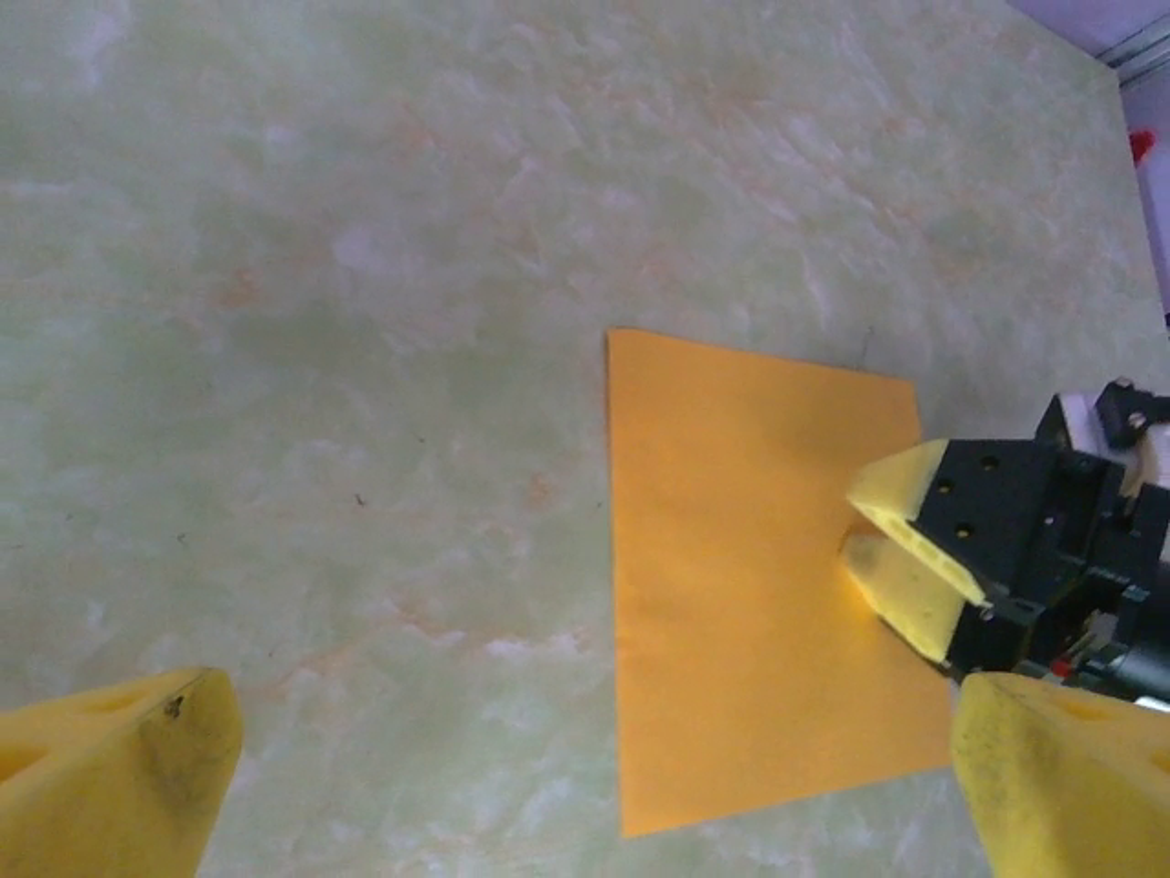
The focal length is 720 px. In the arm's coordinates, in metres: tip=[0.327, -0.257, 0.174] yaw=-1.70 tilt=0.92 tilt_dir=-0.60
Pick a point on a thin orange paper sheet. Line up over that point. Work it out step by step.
Thin orange paper sheet: pixel (770, 694)
Where the gripper would land: (340, 646)
Error right in the image ~ 0.180 m
Error up in the image ~ -0.017 m
Image right, in the arm's axes = (cos(yaw), sin(yaw)) = (cos(-1.70), sin(-1.70)) = (-0.129, -0.992)
Image up, in the arm's axes = (-sin(yaw), cos(yaw)) = (0.992, -0.129)
Move = error right * image right + error up * image up = 0.180 * (-0.129, -0.992) + (-0.017) * (0.992, -0.129) = (-0.040, -0.176) m
Target = tip + move = (0.327, -0.257) + (-0.040, -0.176) = (0.287, -0.433) m
Distance to move = sqrt((-0.040)**2 + (-0.176)**2) = 0.180 m
Lined up already (within 0.02 m)? 0.180 >= 0.02, so no
